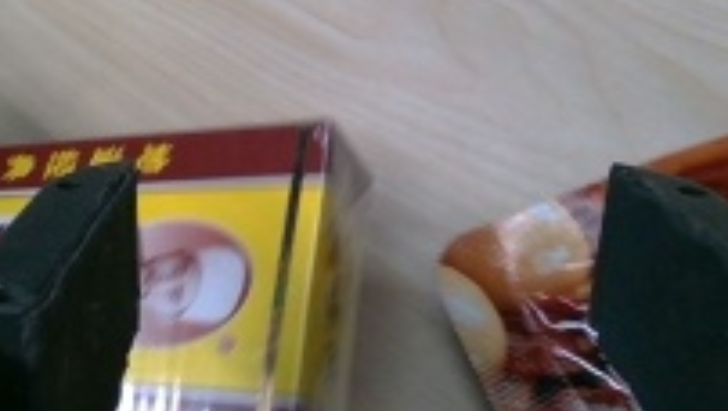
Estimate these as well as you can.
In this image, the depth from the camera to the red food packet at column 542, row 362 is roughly 0.145 metres.
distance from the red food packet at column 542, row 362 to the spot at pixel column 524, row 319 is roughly 0.008 metres
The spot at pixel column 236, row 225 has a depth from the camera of 0.135 metres.
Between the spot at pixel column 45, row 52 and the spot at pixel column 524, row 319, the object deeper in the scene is the spot at pixel column 45, row 52.
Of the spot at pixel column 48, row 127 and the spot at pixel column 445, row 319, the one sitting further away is the spot at pixel column 48, row 127.
